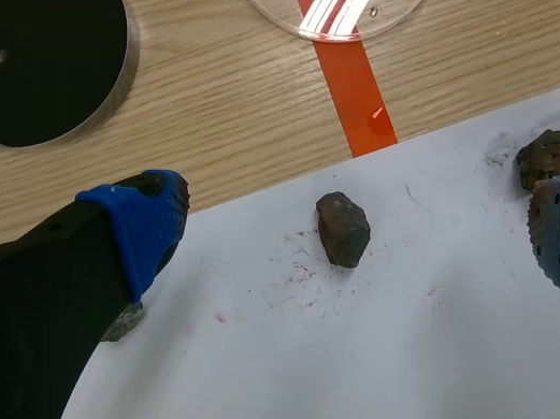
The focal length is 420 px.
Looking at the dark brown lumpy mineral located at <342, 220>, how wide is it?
Probably around 0.020 meters.
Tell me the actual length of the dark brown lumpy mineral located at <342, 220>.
I'd guess 0.029 meters.
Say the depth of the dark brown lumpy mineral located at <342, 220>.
0.157 meters or so.
